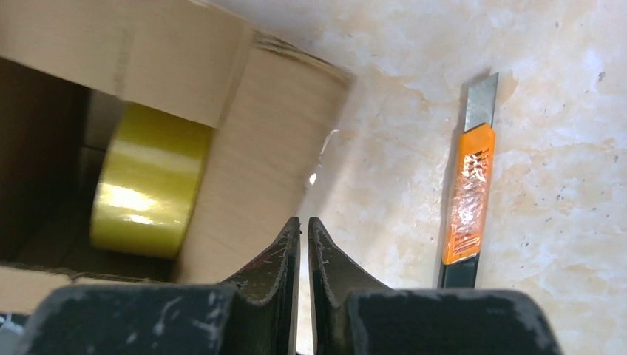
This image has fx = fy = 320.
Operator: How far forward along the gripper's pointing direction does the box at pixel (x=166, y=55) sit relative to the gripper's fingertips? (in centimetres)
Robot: Along the gripper's pointing direction, the box at pixel (x=166, y=55) lies ahead of the fingertips by 4.3 centimetres.
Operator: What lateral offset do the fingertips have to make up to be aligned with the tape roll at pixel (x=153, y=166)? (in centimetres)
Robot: Centering the tool tip on the tape roll at pixel (x=153, y=166) calls for a sideways translation of 7.7 centimetres left.
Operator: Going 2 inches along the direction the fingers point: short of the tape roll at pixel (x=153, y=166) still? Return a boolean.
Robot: false
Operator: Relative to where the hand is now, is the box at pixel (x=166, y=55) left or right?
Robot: To grasp the box at pixel (x=166, y=55), the jaws have to slide left.
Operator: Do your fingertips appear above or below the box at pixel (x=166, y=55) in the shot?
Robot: In the shot, the fingertips are below the box at pixel (x=166, y=55).
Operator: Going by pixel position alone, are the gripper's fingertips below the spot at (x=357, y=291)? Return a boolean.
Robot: False.
